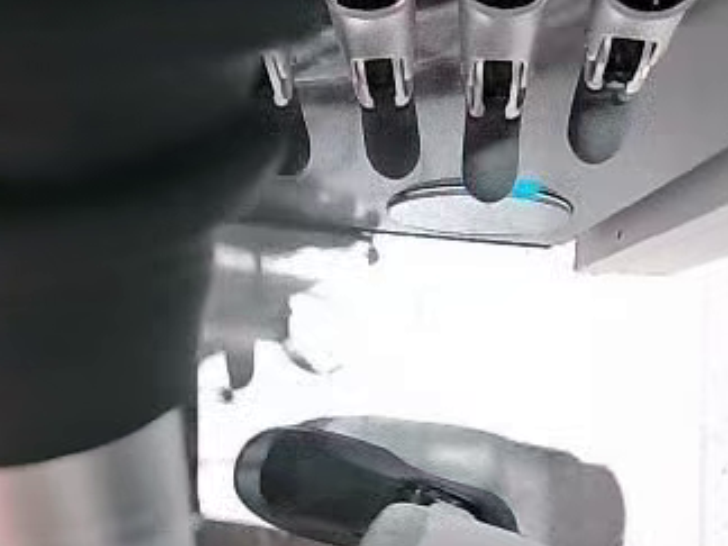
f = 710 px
Is the spot at pixel x=569, y=481 more in the foreground than the spot at pixel x=176, y=455? (Y/N)
N
For this image, determine the depth of the spot at pixel x=605, y=79. Tell me briefly.
Roughly 145 mm from the viewpoint.
What's the camera-distance offset of the spot at pixel x=338, y=246 beyond the spot at pixel x=603, y=140? Answer in a sentence.
Depth difference is 336 mm.
Tell me how far into the scene the spot at pixel x=219, y=401 sits, measured from the camera. Tell me briefly.
Around 488 mm.
I need to know: is the spot at pixel x=158, y=421 over 200 mm from the camera? (Y/N)
N
Kindly provide the distance between the spot at pixel x=176, y=455 and the spot at pixel x=338, y=246. Tell me briefly.
Around 420 mm.
